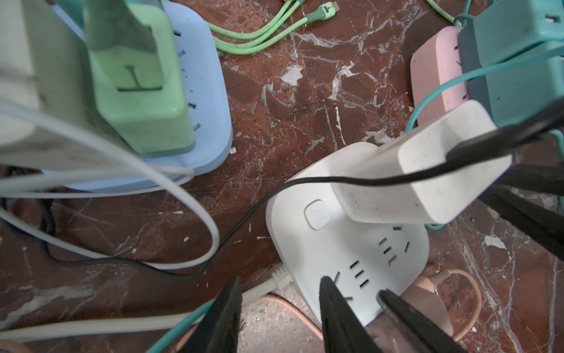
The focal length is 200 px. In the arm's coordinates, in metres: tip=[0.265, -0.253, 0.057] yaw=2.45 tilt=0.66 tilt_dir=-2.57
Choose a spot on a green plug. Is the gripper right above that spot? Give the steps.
Green plug: at (120, 41)
Where the gripper would land: (263, 263)
Offset right in the picture ~ -0.049 m
Offset up in the picture ~ 0.072 m
Picture right, in the arm's axes = (cos(yaw), sin(yaw)) = (cos(2.45), sin(2.45)) = (-0.770, 0.638)
Picture up, in the arm's axes = (-sin(yaw), cos(yaw)) = (-0.638, -0.770)
Move = offset right * picture right + offset up * picture up = -0.049 * (-0.770, 0.638) + 0.072 * (-0.638, -0.770) = (-0.008, -0.087) m
New position = tip + move = (0.265, -0.253) + (-0.008, -0.087) = (0.257, -0.340) m
Distance to move = sqrt((-0.008)**2 + (-0.087)**2) = 0.087 m
Lined up (within 0.02 m)? 0.087 >= 0.02, so no
